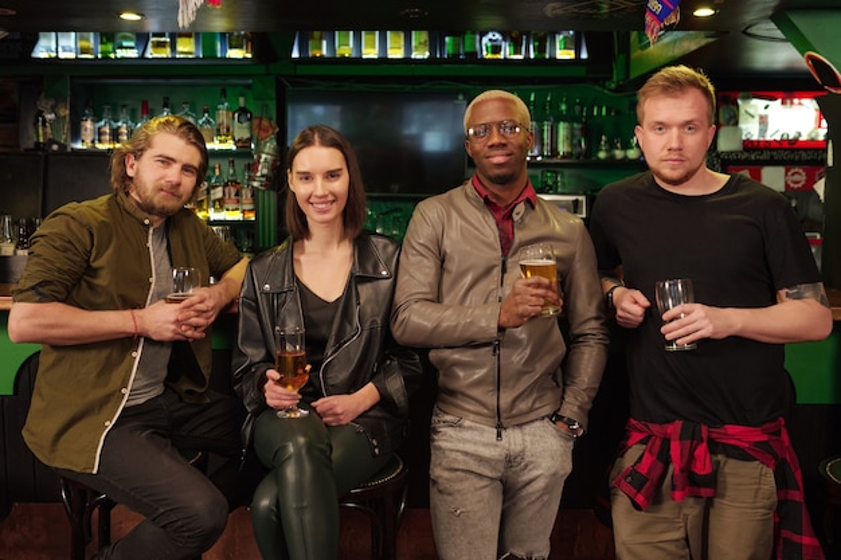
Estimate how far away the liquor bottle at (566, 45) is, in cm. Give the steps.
Endpoints: (565, 31), (565, 59)
Physical size: about 20.6 cm
Size in the image = 59 - 31 = 28 px
Focal length: about 830 px
Depth = focal length * physical size / size in the image = 830 * 20.6 / 28 = 610.6 cm
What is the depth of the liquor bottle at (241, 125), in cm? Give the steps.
Endpoints: (242, 96), (242, 148)
Physical size: about 37.0 cm
Size in the image = 148 - 96 = 52 px
Depth = focal length * physical size / size in the image = 830 * 37.0 / 52 = 590.6 cm
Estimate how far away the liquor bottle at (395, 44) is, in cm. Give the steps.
Endpoints: (395, 31), (395, 58)
Physical size: about 19.6 cm
Size in the image = 58 - 31 = 27 px
Depth = focal length * physical size / size in the image = 830 * 19.6 / 27 = 602.5 cm
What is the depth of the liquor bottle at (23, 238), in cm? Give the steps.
Endpoints: (22, 218), (22, 254)
Physical size: about 20.5 cm
Size in the image = 254 - 218 = 36 px
Depth = focal length * physical size / size in the image = 830 * 20.5 / 36 = 472.6 cm
